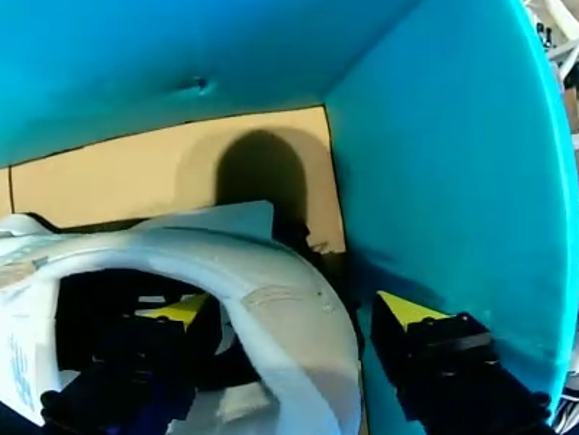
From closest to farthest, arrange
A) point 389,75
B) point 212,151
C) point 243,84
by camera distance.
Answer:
point 389,75 < point 243,84 < point 212,151

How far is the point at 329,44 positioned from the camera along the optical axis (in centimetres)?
9.4

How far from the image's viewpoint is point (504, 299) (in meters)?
0.06

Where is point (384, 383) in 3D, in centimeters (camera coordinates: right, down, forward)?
(5.4, 9.8, 15.3)

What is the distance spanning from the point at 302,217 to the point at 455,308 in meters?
0.10

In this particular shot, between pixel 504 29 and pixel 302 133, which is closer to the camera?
pixel 504 29

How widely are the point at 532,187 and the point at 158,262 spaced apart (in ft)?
0.30

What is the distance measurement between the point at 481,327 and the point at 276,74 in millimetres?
117

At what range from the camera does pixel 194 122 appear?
15.5cm

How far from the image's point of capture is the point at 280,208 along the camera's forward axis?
0.554 ft

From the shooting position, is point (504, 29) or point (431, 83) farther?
point (431, 83)

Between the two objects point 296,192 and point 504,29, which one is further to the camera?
point 296,192

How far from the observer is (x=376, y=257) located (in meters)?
0.14

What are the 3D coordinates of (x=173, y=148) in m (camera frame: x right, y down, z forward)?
(-0.064, -0.037, 0.156)

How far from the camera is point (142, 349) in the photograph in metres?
0.07

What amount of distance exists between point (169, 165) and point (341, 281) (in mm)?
119

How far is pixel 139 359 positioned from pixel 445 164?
101 mm

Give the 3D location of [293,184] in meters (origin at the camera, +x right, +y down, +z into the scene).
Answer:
(0.002, -0.019, 0.170)

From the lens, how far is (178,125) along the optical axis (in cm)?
15.4

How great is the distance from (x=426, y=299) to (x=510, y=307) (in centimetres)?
4.4

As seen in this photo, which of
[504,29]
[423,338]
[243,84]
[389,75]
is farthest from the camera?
[243,84]

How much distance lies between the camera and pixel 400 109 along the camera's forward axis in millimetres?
95

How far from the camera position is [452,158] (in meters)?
0.08
